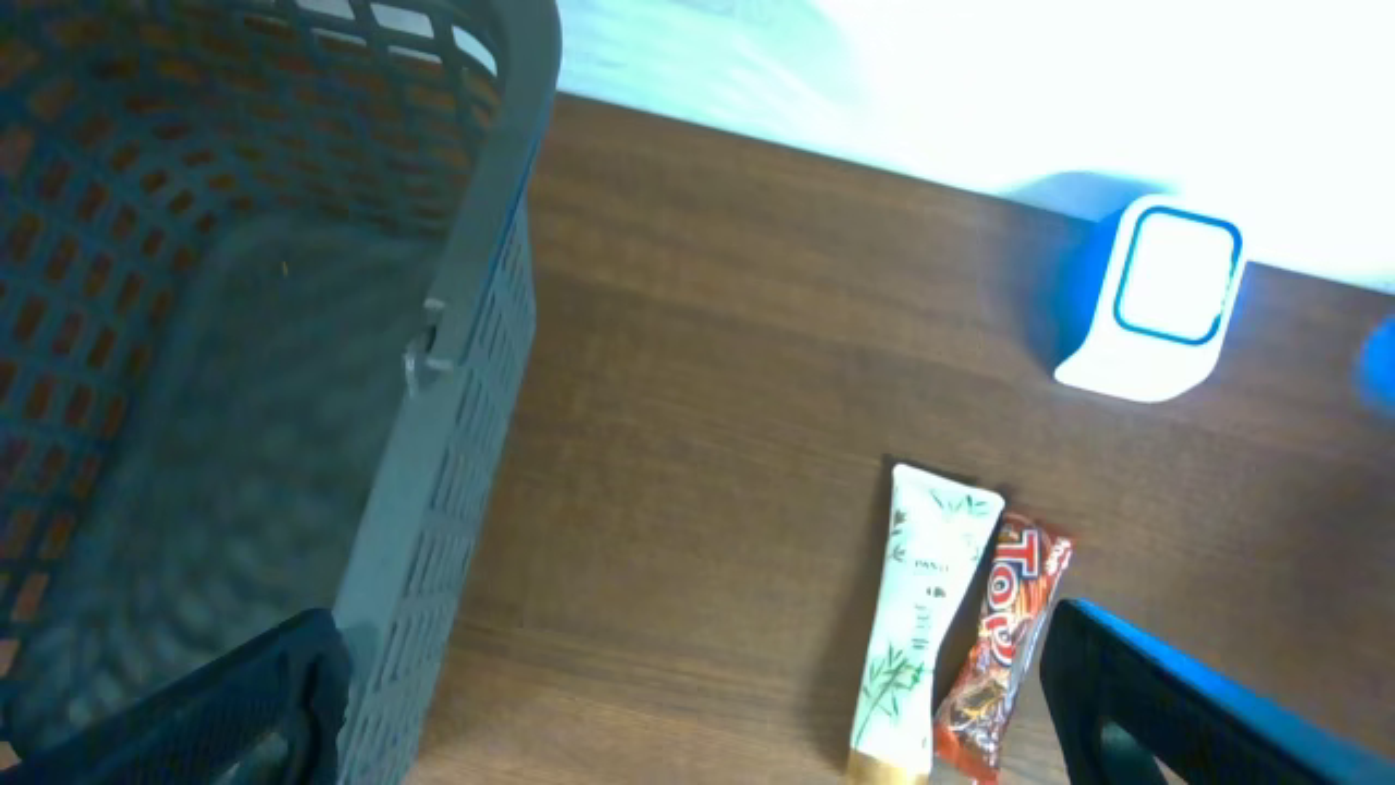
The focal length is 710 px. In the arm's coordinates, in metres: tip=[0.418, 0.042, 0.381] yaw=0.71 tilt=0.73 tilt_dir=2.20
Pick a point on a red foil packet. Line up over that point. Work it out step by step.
Red foil packet: at (1029, 552)
Spot straight below the gripper: (656, 603)
Gap right in the picture ~ 0.249 m
Gap up in the picture ~ 0.033 m
Picture right, in the arm's axes = (cos(yaw), sin(yaw)) = (cos(0.71), sin(0.71)) = (0.758, 0.652)
Picture up, in the arm's axes = (-sin(yaw), cos(yaw)) = (-0.652, 0.758)
Move = gap right * picture right + gap up * picture up = 0.249 * (0.758, 0.652) + 0.033 * (-0.652, 0.758) = (0.167, 0.187) m
Target = tip + move = (0.418, 0.042) + (0.167, 0.187) = (0.585, 0.229) m
Distance to move = sqrt(0.167**2 + 0.187**2) = 0.251 m
Lined up before the move (within 0.02 m)? 0.251 >= 0.02, so no
